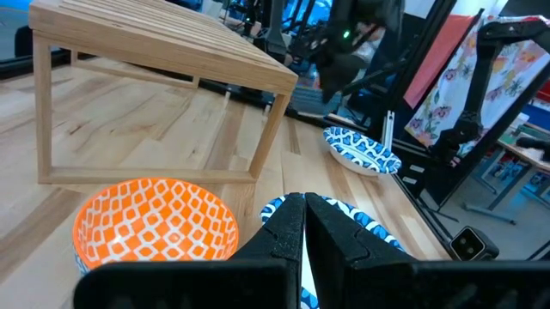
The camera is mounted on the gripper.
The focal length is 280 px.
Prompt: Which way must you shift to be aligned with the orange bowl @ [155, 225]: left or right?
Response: Hmm, left.

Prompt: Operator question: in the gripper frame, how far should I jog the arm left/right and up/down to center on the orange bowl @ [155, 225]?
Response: It's 12.5 cm to the left and 9.2 cm down.

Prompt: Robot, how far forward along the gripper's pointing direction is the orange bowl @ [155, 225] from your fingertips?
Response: About 12.4 cm.

